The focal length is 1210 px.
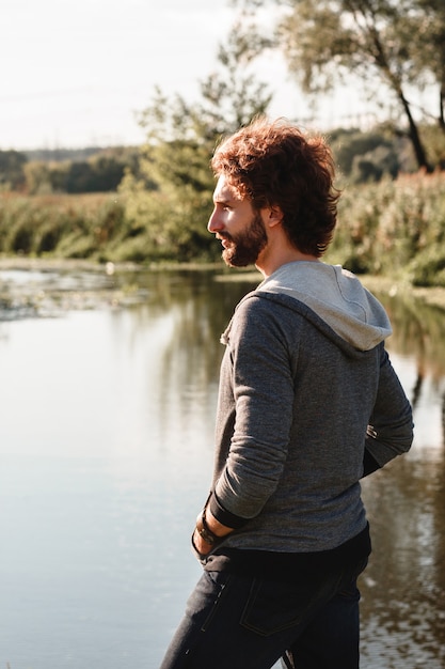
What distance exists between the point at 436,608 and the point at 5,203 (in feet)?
113

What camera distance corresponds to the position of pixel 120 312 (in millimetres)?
16594

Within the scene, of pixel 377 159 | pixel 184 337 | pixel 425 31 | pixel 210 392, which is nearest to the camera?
pixel 210 392

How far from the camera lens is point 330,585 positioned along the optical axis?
2.50m

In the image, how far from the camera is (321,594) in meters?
2.50

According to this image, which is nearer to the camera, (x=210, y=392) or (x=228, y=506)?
(x=228, y=506)

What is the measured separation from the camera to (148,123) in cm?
3372

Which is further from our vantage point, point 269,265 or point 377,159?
point 377,159

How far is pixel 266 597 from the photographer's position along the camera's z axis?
242 centimetres

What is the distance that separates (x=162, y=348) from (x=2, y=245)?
1023 inches

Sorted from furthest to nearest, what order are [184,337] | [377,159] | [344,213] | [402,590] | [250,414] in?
[377,159] > [344,213] > [184,337] > [402,590] > [250,414]

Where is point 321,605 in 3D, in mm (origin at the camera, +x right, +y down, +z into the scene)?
(209, 568, 2543)

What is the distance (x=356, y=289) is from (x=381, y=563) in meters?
2.83

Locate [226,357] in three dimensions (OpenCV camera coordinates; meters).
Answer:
(0.01, 0.05, 2.38)

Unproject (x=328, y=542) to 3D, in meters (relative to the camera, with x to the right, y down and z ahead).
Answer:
(0.21, 0.42, 2.44)

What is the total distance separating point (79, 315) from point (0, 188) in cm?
2847

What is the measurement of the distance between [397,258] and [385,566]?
15708mm

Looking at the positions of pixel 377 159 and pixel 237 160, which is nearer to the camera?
pixel 237 160

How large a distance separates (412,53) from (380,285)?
1458 centimetres

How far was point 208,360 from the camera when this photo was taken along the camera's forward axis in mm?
11328

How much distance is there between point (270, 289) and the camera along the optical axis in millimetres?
2369

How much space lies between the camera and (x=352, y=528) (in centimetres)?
252

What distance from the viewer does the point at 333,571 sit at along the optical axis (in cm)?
248
